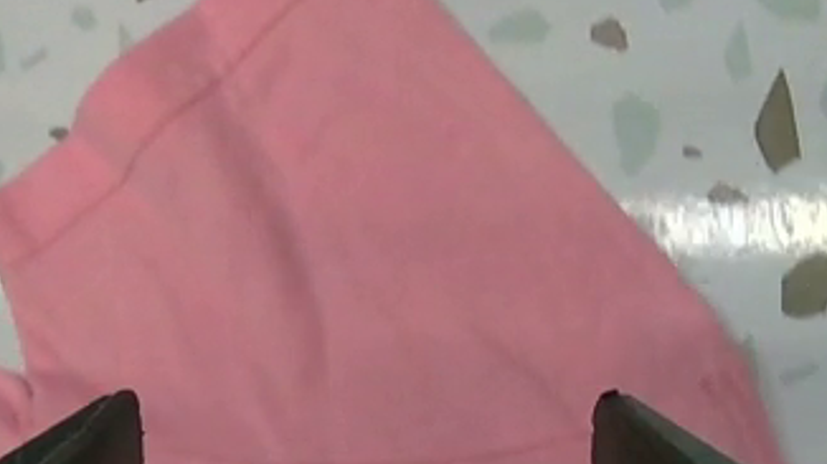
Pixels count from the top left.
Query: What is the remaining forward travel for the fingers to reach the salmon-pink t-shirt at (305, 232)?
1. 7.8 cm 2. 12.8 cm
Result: 2.
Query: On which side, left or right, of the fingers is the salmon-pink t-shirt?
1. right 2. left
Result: 2.
